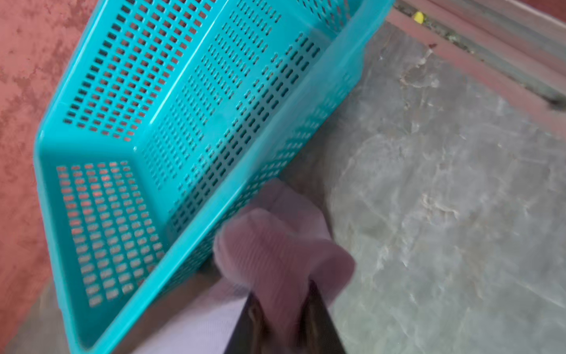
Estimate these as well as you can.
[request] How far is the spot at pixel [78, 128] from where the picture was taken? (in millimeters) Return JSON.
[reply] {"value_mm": 328}
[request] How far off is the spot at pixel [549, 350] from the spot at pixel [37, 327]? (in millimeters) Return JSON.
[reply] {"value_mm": 734}
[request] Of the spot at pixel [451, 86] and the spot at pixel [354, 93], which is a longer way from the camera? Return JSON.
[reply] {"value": "spot at pixel [354, 93]"}
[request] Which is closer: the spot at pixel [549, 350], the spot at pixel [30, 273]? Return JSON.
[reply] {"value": "spot at pixel [549, 350]"}
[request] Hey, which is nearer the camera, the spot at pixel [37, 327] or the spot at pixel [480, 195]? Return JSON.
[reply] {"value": "spot at pixel [480, 195]"}
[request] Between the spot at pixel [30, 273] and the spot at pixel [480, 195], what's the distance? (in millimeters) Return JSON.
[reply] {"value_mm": 690}
